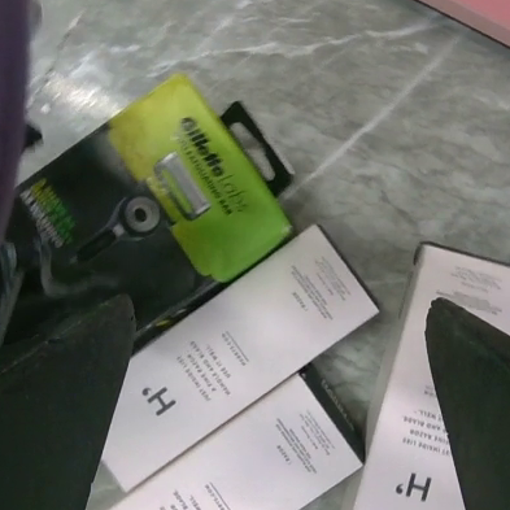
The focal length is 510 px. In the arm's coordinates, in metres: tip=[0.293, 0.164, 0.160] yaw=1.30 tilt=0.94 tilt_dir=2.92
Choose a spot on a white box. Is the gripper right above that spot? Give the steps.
White box: at (300, 300)
Going straight down, the gripper lands at: (301, 295)
Error right in the picture ≈ -0.001 m
Error up in the picture ≈ -0.002 m
Picture right, in the arm's axes = (cos(yaw), sin(yaw)) = (cos(1.30), sin(1.30)) = (0.267, 0.964)
Picture up, in the arm's axes = (-sin(yaw), cos(yaw)) = (-0.964, 0.267)
Move = error right × picture right + error up × picture up = -0.001 × (0.267, 0.964) + (-0.002) × (-0.964, 0.267) = (0.002, -0.001) m
New position = tip + move = (0.293, 0.164) + (0.002, -0.001) = (0.295, 0.163) m
Length of the move = √(0.002² + (-0.001)²) = 0.002 m
Lined up (within 0.02 m)? 0.002 < 0.02, so yes
